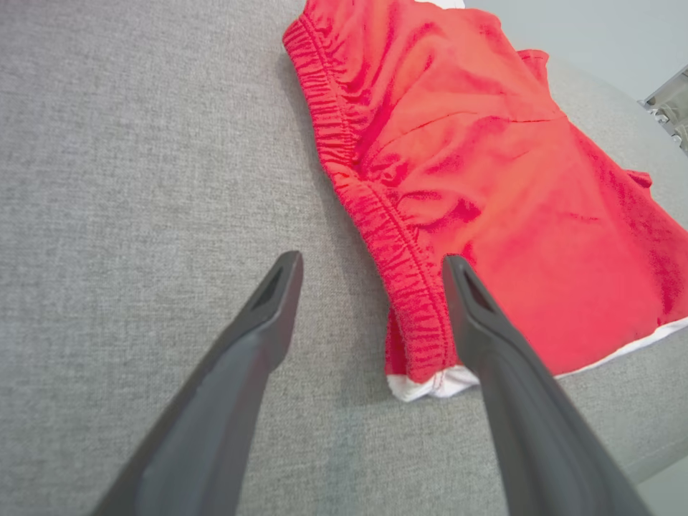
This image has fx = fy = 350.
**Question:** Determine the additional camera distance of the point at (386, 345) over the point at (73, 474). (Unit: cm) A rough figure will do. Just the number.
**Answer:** 4

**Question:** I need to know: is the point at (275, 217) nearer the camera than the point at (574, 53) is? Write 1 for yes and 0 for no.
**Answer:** 1

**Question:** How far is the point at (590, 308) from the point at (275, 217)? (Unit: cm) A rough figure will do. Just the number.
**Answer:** 18

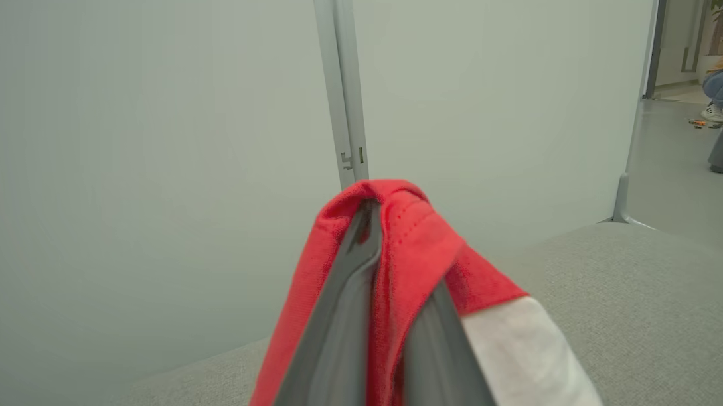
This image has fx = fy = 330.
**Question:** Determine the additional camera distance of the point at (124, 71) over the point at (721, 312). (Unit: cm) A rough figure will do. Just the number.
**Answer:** 14

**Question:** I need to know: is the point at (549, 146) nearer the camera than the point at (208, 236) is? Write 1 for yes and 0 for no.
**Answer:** 0

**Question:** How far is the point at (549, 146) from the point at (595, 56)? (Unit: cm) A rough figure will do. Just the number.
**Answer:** 27

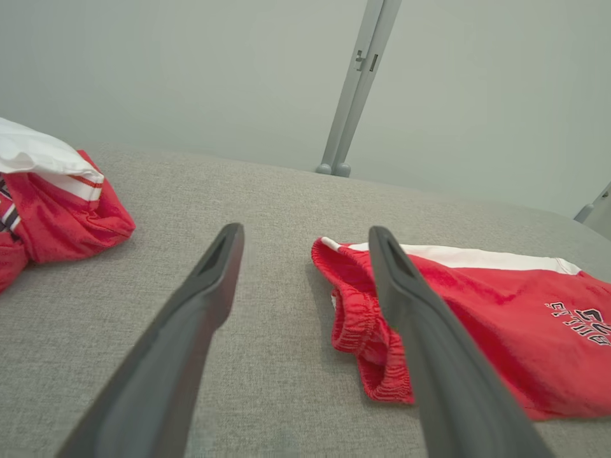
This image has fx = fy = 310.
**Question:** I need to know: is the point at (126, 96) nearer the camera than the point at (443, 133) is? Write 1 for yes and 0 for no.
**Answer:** 1

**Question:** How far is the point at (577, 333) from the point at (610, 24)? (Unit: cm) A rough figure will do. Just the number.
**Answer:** 83

